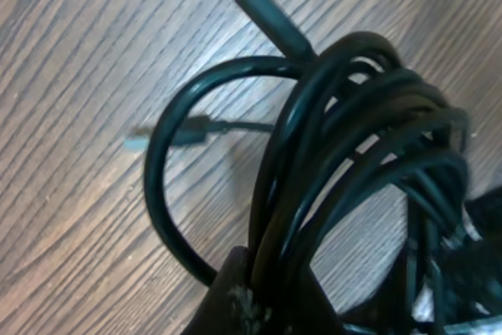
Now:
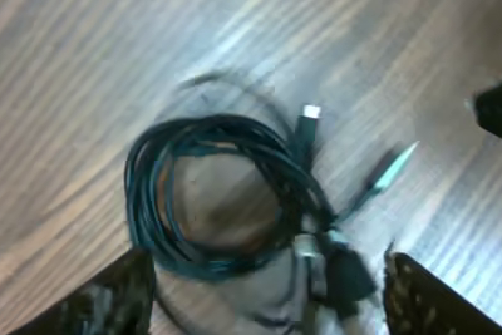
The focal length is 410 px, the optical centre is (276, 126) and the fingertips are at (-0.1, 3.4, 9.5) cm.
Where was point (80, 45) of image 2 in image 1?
[47, 91]
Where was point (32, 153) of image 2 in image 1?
[1, 209]
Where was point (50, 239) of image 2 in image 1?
[24, 297]
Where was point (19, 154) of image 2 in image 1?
out of view
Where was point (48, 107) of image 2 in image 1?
[15, 158]
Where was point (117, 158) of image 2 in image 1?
[90, 211]
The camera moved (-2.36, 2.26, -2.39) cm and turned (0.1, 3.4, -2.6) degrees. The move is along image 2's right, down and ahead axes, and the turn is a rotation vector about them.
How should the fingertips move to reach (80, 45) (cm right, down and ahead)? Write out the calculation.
In image 1: (47, 91)
Lens distortion: small
Corrected for the turn = (47, 91) rotated by (-0.1, -3.4, 2.6) degrees = (16, 79)
Parallax in x = 16 - 80 = -64 px
Pixels from centre = 16 - 276 = -260 px
Depth = (focal length * move right - pixels from centre * move ahead) / parallax = (410 * (-2.36) - (-260) * (-2.39)) / (-64) = (-967.6 - 621.4) / (-64) = -1589 / (-64) = 24.8 cm
Right of the camera = (x - centre x) * depth / focal length = (80 - 276) * 24.8 / 410 = -11.9 cm
Down from the camera = (y - centre y) * depth / focal length = (45 - 126) * 24.8 / 410 = -4.9 cm
From the fingertips = (right, down, depth) - fingertips = (-11.9, -4.9, 24.8) - (-0.1, 3.4, 9.5) = (-11.8, -8.3, 15.3) cm
Between the fingers? no
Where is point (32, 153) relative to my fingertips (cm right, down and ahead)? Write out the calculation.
In image 1: (1, 209)
Lens distortion: small
Corrected for the turn = (1, 209) rotated by (-0.1, -3.4, 2.6) degrees = (-40, 200)
Parallax in x = -40 - 32 = -72 px
Pixels from centre = -40 - 276 = -316 px
Depth = (focal length * move right - pixels from centre * move ahead) / parallax = (410 * (-2.36) - (-316) * (-2.39)) / (-72) = (-967.6 - 755.24) / (-72) = -1722.84 / (-72) = 23.9 cm
Right of the camera ~ -14.4 cm
Down from the camera ~ 1.6 cm
From the fingertips = (right, down, depth) - fingertips = (-14.4, 1.6, 23.9) - (-0.1, 3.4, 9.5) = (-14.3, -1.8, 14.4) cm
Between the fingers? no
